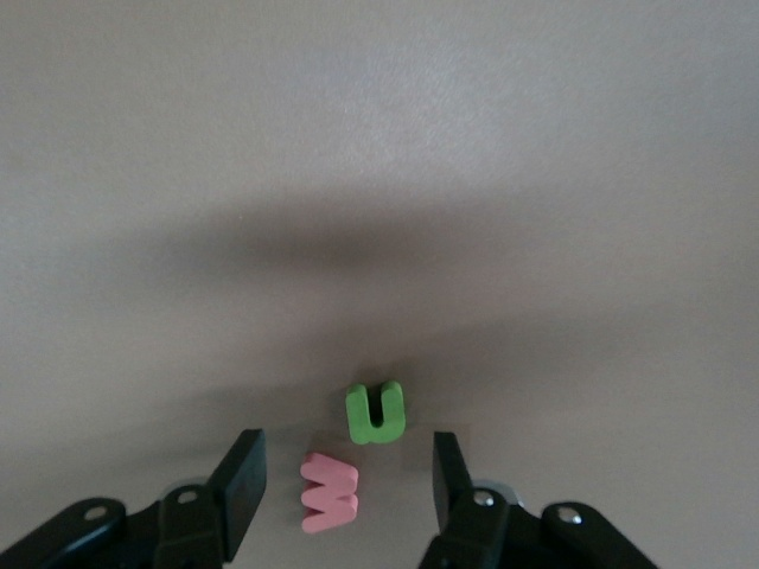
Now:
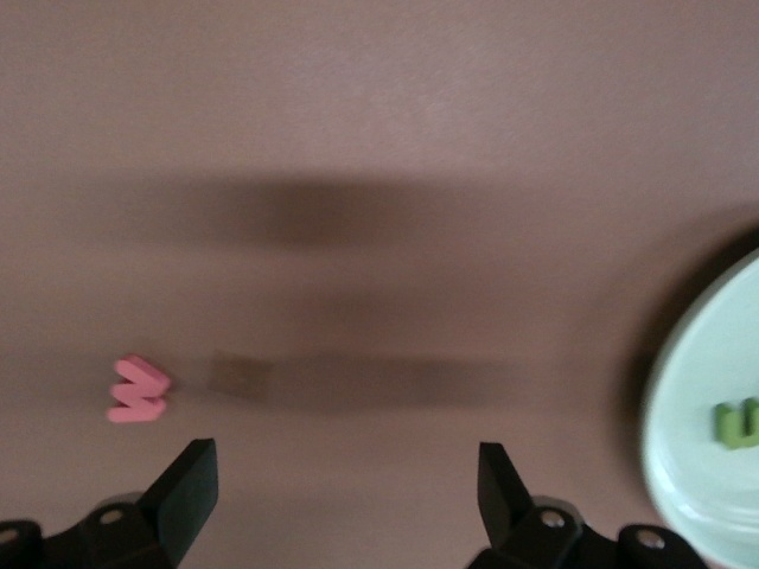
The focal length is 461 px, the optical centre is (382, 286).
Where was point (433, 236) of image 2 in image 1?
[626, 229]
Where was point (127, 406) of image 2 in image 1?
[321, 511]
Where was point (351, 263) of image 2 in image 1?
[538, 287]
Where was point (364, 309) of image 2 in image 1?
[563, 335]
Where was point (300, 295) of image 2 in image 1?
[487, 339]
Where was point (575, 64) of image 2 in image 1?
out of view
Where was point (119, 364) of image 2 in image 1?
[303, 468]
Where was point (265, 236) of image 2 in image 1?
[434, 283]
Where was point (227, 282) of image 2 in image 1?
[402, 347]
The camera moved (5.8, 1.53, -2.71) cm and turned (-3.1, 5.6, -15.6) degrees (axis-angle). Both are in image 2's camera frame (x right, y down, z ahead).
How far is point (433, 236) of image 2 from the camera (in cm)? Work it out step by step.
In image 1: (626, 229)
Lens distortion: small
Without the rotation = (626, 229) rotated by (3.1, -5.6, 15.6) degrees = (582, 266)
Disparity in x = 582 − 433 = 149 px
Pixels from centre = 582 − 382 = 200 px
Depth = (focal length × move right − pixels from centre × move ahead) ÷ disparity = (461 × 5.8 − 200 × (-2.71)) ÷ 149 = (2673.8 − (-542)) ÷ 149 = 3215.8 ÷ 149 = 21.6 cm
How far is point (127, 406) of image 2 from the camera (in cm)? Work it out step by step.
In image 1: (321, 511)
Lens distortion: small
Without the rotation = (321, 511) rotated by (3.1, -5.6, 15.6) degrees = (221, 456)
Disparity in x = 221 − 127 = 94 px
Pixels from centre = 221 − 382 = -161 px
Depth = (focal length × move right − pixels from centre × move ahead) ÷ disparity = (461 × 5.8 − (-161) × (-2.71)) ÷ 94 = (2673.8 − 436.31) ÷ 94 = 2237.49 ÷ 94 = 23.8 cm
